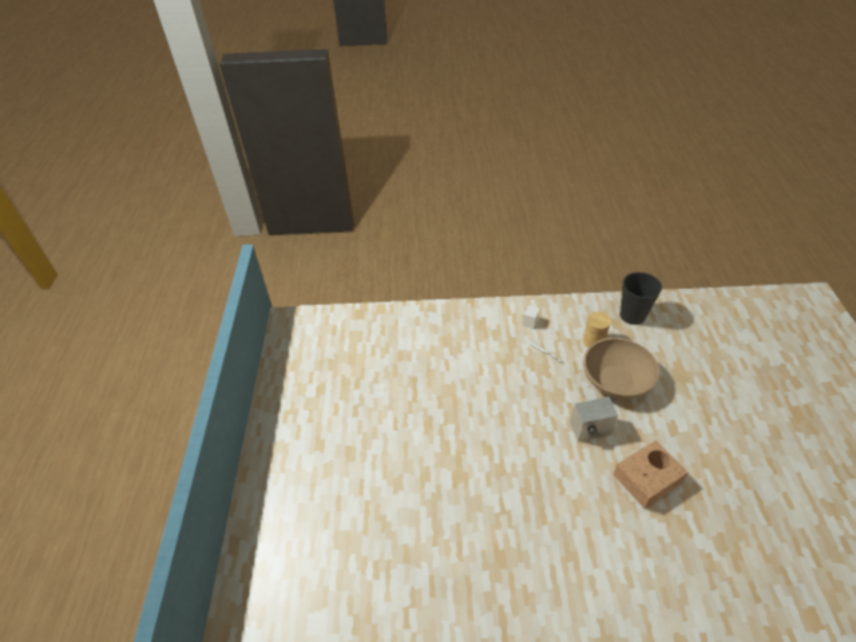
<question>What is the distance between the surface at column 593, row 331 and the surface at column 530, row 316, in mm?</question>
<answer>125 mm.</answer>
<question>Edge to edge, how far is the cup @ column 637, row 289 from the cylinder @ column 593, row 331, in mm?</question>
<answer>56 mm.</answer>
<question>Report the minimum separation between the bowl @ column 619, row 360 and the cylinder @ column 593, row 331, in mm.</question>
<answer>10 mm.</answer>
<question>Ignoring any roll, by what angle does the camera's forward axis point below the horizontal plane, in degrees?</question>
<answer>47 deg.</answer>
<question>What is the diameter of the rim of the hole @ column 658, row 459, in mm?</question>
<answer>35 mm.</answer>
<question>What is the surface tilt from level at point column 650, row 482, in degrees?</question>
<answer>2 deg.</answer>
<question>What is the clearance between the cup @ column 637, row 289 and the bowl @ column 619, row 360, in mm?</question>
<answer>77 mm.</answer>
